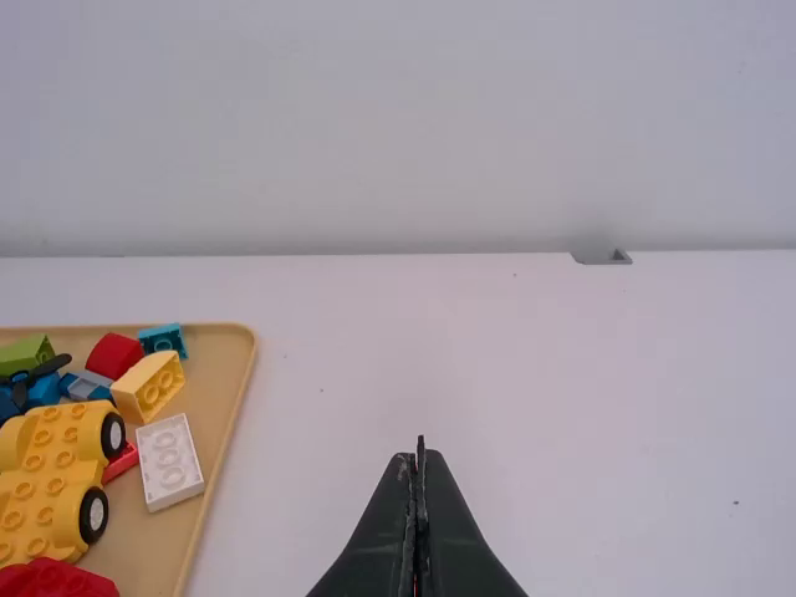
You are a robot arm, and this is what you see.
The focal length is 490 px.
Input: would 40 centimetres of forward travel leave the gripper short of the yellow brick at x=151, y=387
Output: no
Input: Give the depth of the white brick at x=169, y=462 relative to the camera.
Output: Roughly 30.3 centimetres from the viewpoint.
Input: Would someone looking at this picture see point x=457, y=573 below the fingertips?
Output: Yes.
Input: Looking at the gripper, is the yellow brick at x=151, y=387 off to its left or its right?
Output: Left, as far as I can tell.
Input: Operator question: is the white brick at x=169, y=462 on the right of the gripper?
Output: no
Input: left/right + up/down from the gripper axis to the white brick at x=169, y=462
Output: To center the white brick at x=169, y=462 on the tool axis, the gripper moves 15.1 centimetres left and 15.1 centimetres down.
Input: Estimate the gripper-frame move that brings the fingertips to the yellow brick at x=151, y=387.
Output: The gripper should go 18.3 centimetres left, 13.1 centimetres down and 21.0 centimetres forward.
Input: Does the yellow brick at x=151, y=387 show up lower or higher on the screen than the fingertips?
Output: The yellow brick at x=151, y=387 is higher in the image.
